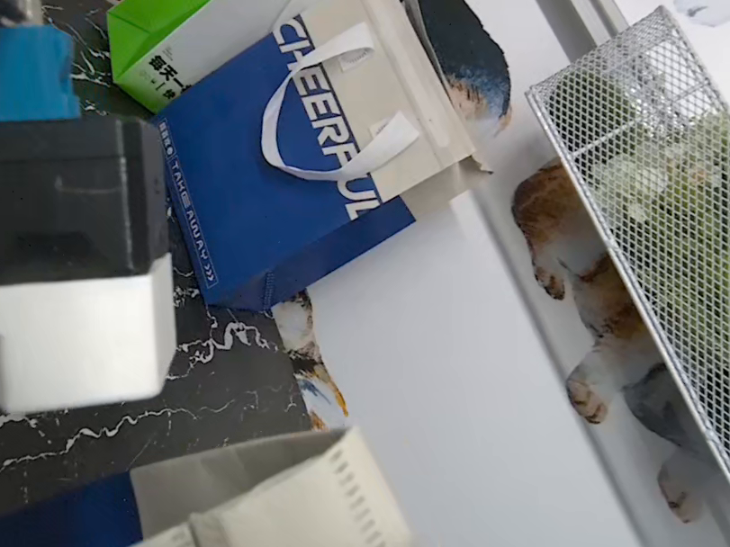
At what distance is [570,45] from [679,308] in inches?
11.01

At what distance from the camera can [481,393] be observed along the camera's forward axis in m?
0.626

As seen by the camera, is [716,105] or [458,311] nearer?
[716,105]

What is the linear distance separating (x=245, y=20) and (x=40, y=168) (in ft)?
1.660

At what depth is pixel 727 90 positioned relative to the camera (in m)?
0.568

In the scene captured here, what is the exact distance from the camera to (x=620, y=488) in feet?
1.912

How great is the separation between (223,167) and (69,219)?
47.2 centimetres

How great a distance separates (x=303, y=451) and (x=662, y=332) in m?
0.416

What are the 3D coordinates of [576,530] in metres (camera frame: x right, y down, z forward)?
(0.188, 0.218, 0.592)

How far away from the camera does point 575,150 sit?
48.3 centimetres

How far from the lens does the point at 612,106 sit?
47.4cm

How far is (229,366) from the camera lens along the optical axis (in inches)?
21.53

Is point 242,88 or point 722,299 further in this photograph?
point 242,88

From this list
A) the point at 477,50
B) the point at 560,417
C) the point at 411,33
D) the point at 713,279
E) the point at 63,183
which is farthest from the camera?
the point at 477,50

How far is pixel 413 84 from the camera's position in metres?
0.519

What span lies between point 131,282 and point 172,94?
53.6 centimetres

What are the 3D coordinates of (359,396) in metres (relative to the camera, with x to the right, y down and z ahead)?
(-0.011, 0.124, 0.666)

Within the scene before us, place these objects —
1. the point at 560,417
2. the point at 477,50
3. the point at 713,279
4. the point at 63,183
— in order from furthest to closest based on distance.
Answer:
1. the point at 477,50
2. the point at 560,417
3. the point at 713,279
4. the point at 63,183

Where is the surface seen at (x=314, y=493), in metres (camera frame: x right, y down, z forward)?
(-0.009, 0.032, 0.097)

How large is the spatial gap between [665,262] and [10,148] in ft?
1.504

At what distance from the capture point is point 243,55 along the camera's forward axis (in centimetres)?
55.8

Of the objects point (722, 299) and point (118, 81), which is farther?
point (118, 81)

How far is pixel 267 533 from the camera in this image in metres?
0.092
